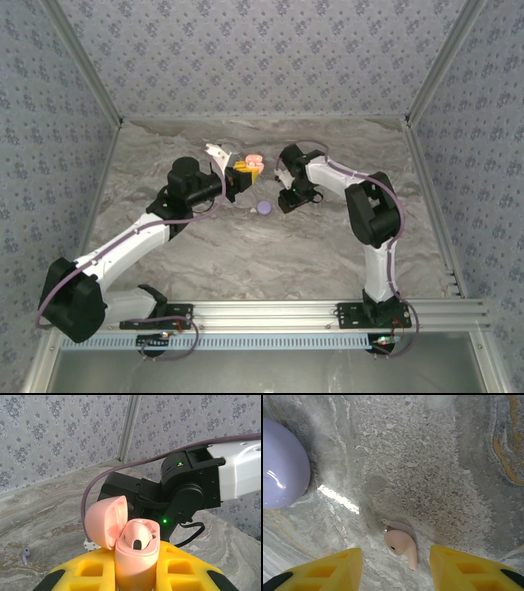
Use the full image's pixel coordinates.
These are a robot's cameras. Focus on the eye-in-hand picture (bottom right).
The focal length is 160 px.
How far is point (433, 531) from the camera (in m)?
0.10
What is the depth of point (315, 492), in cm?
10.1
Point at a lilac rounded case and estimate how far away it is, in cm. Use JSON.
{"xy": [281, 481], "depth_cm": 8.1}
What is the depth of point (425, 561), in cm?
10.8
